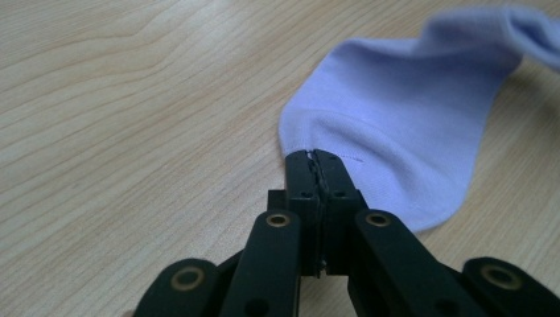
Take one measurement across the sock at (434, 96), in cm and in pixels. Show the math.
Actual size ≈ 7.1 cm
Opposite edges: (354, 38), (482, 131)
Size in the image = sqrt((482 - 354)^2 + (131 - 38)^2) = 158 px
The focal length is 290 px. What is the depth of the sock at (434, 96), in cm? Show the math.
Distance from the camera = focal length * actual size / size in the image = 290 * 7.1 / 158 = 13.0 cm
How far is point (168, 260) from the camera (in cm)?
9.8
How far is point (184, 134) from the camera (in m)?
0.12
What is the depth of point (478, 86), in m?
0.13
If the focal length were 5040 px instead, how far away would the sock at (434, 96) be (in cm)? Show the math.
Distance from the camera = focal length * actual size / size in the image = 5040 * 7.1 / 158 = 226.5 cm
